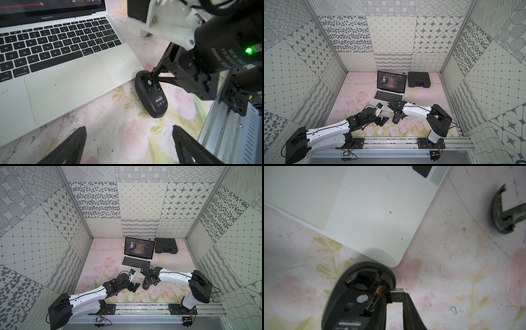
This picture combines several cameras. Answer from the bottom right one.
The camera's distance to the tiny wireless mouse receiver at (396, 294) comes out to 87 millimeters.
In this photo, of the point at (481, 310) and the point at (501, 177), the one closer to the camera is the point at (501, 177).
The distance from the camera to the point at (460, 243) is 117 millimeters.
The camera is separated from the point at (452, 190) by 102 millimeters.
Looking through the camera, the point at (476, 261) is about 125 millimeters away.
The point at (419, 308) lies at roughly 135 millimeters from the camera.
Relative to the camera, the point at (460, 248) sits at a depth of 119 millimeters.
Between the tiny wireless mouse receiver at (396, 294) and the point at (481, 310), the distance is 158 millimeters.
